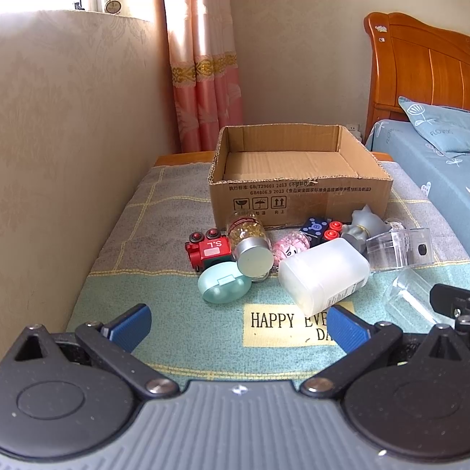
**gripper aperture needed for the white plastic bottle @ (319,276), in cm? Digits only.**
6.4

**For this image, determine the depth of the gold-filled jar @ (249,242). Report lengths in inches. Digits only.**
11.1

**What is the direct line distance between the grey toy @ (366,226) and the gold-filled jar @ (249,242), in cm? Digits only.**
15.5

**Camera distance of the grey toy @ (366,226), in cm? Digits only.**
31.6

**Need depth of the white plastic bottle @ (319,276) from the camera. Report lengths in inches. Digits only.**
10.1

